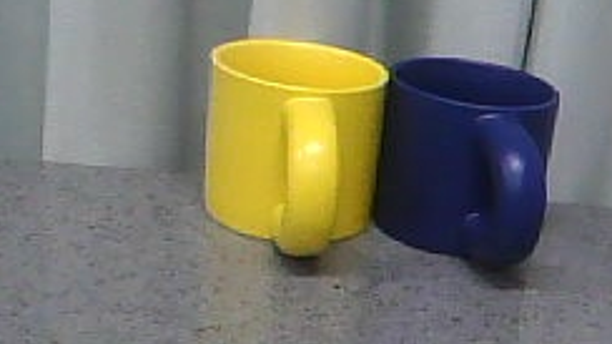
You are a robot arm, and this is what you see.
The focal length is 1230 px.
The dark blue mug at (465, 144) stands 8.0 cm high.
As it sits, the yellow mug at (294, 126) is 8.0 cm tall.
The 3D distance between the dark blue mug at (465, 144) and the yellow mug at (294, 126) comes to 8.4 cm.
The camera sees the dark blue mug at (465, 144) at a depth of 60.0 cm.
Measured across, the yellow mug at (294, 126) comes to 8.7 cm.
